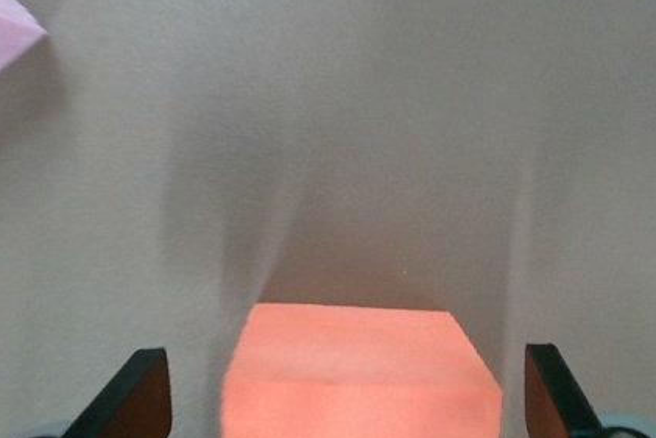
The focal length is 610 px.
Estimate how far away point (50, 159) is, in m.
0.178
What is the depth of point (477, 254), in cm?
19.2
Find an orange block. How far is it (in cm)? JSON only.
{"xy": [360, 407], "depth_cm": 12.5}
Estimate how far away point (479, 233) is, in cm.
19.2
